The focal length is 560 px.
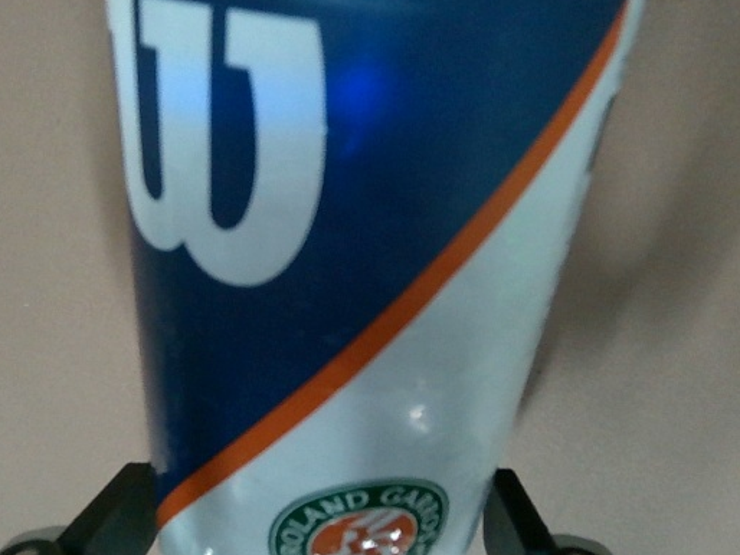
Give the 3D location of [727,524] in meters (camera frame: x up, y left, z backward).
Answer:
(-0.076, -0.111, -0.172)

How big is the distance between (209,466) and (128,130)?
0.162ft

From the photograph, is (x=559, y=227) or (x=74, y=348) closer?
(x=559, y=227)

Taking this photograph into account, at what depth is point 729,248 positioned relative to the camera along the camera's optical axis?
0.437 feet

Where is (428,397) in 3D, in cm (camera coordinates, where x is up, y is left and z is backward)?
(-1.6, -0.8, -7.4)

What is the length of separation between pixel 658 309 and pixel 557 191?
3.68 inches

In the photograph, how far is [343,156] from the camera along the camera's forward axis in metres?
0.057

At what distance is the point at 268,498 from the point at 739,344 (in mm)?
128

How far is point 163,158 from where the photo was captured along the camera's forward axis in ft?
0.213

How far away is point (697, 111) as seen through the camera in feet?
0.395

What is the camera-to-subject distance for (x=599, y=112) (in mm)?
66

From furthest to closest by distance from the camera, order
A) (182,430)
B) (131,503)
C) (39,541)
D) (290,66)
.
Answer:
1. (131,503)
2. (39,541)
3. (182,430)
4. (290,66)

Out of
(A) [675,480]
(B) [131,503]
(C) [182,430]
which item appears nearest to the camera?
(C) [182,430]

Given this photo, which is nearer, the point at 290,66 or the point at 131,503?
the point at 290,66

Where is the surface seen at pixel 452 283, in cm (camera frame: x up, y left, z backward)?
(-0.1, -1.0, -6.5)

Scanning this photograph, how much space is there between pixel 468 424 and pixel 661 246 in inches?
3.26

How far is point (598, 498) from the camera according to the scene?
173 mm

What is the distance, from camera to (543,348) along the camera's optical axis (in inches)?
5.95

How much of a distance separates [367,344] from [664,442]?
13.3 centimetres

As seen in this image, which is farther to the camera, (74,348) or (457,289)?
(74,348)

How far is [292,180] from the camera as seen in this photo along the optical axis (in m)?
0.058

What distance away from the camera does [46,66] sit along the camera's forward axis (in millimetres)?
129

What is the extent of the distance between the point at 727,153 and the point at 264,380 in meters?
0.113
